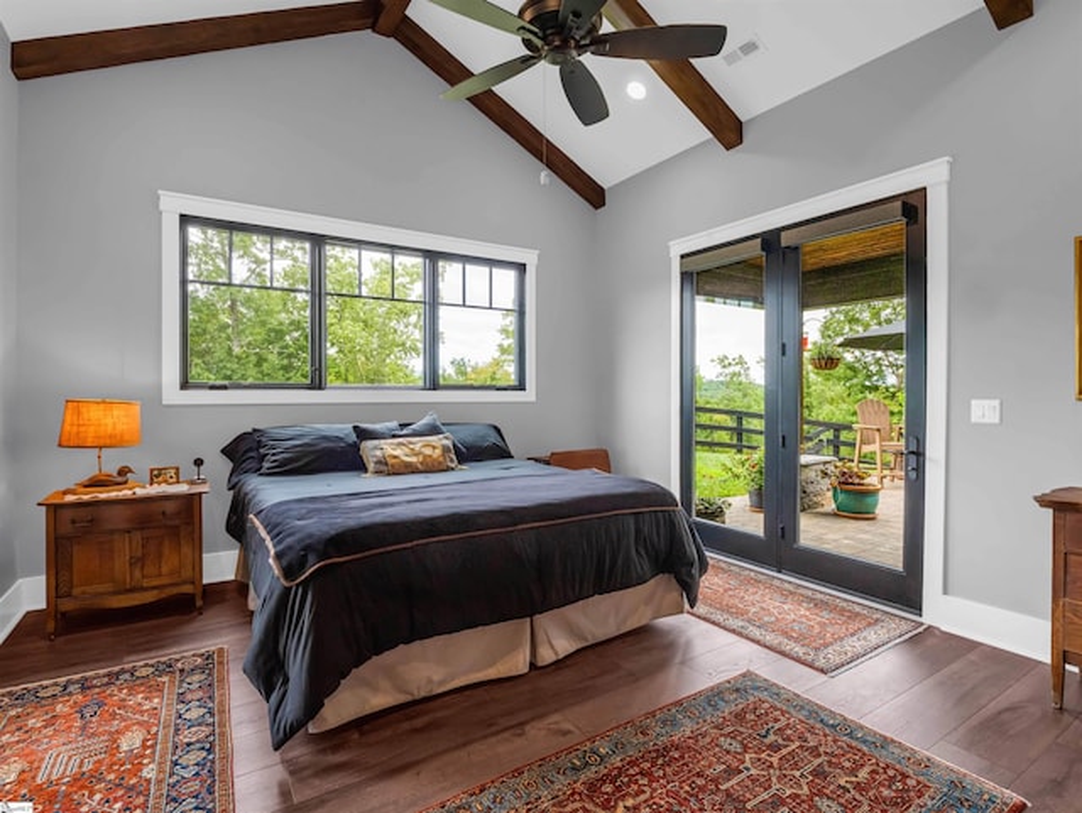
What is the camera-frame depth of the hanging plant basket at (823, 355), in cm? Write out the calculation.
Edges: (808, 357), (842, 357)
Physical size across the line of sight: about 21.6 cm
Size in pixels = 842 - 808 = 34 px
Focal length: about 570 px
Distance from the camera = focal length * physical size / size in pixels = 570 * 21.6 / 34 = 362.1 cm
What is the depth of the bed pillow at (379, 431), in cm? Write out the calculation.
Edges: (353, 433), (400, 430)
Physical size across the line of sight: about 31.7 cm
Size in pixels = sqrt((400 - 353)^2 + (433 - 430)^2) = 47 px
Distance from the camera = focal length * physical size / size in pixels = 570 * 31.7 / 47 = 384.4 cm
